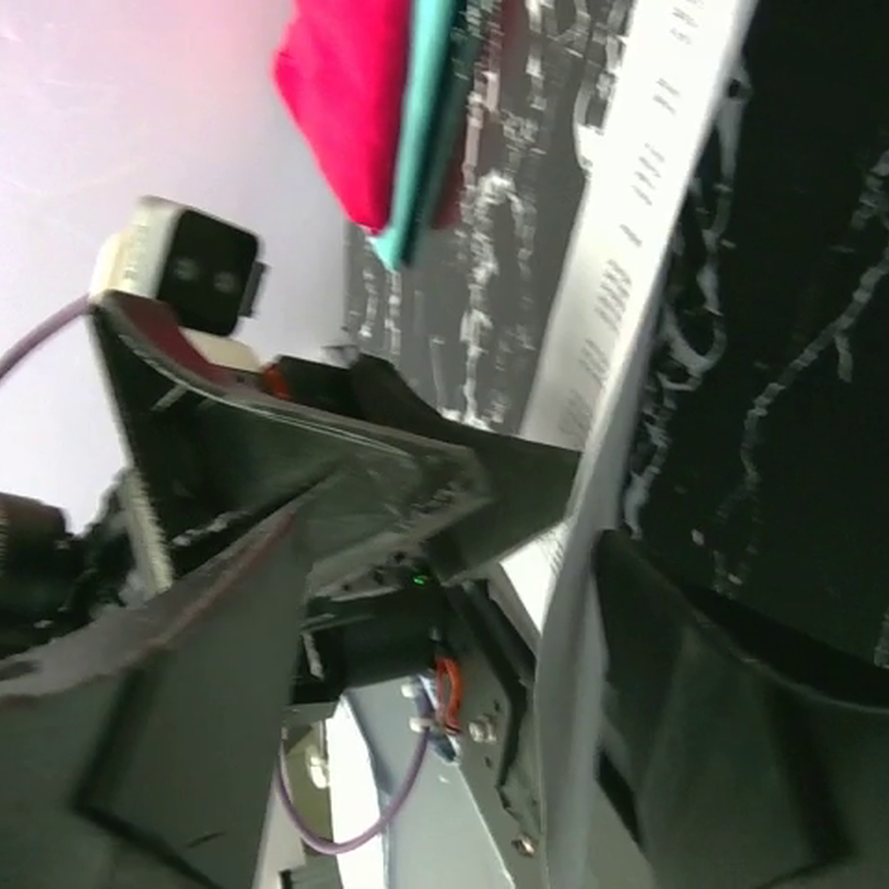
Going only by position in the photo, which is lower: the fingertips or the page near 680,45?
the fingertips
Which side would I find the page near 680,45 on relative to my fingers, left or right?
right
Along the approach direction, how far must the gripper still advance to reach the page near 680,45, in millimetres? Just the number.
130
